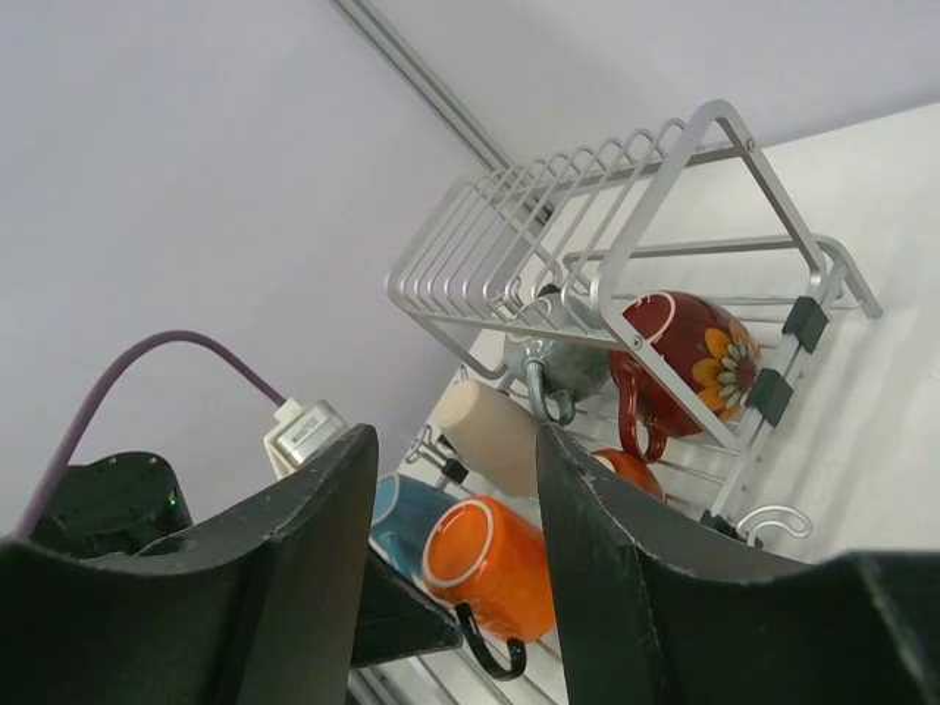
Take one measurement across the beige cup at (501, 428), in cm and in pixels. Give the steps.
True span ~ 7.0 cm
Endpoints: (471, 467), (519, 406)
Span in pixels = sqrt((519 - 471)**2 + (467 - 406)**2) = 78 px
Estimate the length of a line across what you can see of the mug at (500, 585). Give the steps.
True span ~ 11.3 cm
Endpoints: (448, 510), (538, 638)
Span in pixels = sqrt((538 - 448)**2 + (638 - 510)**2) = 156 px
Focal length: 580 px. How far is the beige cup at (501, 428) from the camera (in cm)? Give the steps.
Depth = focal length * true span / span in pixels = 580 * 7.0 / 78 = 52.1 cm
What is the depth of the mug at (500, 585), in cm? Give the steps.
Depth = focal length * true span / span in pixels = 580 * 11.3 / 156 = 42.0 cm
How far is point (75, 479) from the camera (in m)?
0.30
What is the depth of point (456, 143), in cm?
90.5
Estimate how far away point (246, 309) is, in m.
0.75
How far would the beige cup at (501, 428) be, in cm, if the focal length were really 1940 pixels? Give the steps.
Depth = focal length * true span / span in pixels = 1940 * 7.0 / 78 = 174.1 cm
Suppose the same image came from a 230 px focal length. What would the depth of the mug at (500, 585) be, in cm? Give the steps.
Depth = focal length * true span / span in pixels = 230 * 11.3 / 156 = 16.7 cm
